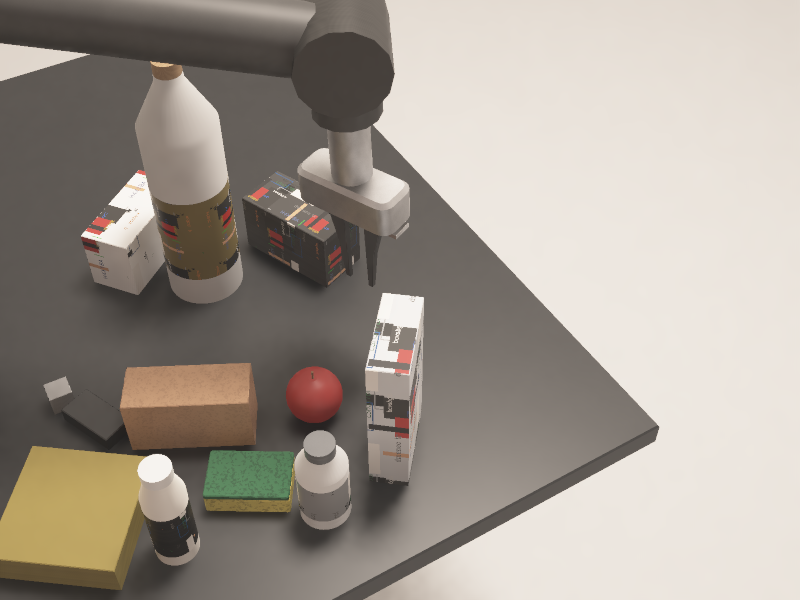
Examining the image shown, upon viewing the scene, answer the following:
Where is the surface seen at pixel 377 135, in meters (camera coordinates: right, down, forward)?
(-0.031, -0.230, 1.469)

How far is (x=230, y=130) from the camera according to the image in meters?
1.477

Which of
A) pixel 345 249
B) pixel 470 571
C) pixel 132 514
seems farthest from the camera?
pixel 470 571

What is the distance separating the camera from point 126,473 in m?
1.037

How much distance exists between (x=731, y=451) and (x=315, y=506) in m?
1.212

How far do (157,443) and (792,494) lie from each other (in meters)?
1.291

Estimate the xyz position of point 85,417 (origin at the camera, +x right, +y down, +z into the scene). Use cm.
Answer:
(-33.2, 12.4, 110.7)

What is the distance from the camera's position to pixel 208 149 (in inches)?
43.30

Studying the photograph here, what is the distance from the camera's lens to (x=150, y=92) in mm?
1071

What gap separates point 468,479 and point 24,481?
0.441 metres

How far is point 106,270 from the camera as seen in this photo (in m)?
1.244

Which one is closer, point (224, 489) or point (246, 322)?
point (224, 489)

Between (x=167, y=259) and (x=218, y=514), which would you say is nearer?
(x=218, y=514)

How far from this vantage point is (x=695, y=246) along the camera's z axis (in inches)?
93.41

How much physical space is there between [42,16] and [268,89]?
70.4cm

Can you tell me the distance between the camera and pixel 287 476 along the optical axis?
3.427 feet

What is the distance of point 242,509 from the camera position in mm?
1045
